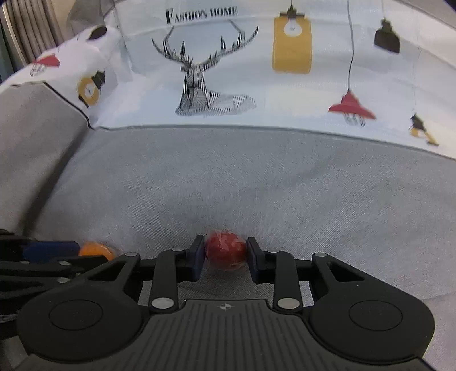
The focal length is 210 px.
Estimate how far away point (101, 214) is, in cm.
21.0
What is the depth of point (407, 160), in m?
0.207
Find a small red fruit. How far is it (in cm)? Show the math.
Position in the image: (226, 250)
Edge pixels: (226, 231), (226, 270)
Span in the image = 270 - 231 = 39 px
Actual span: about 2.6 cm
Depth = focal length * actual span / span in the image = 210 * 2.6 / 39 = 14.0 cm
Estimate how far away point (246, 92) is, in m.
0.311
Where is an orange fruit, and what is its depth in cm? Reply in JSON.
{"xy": [95, 250], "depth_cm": 15.2}
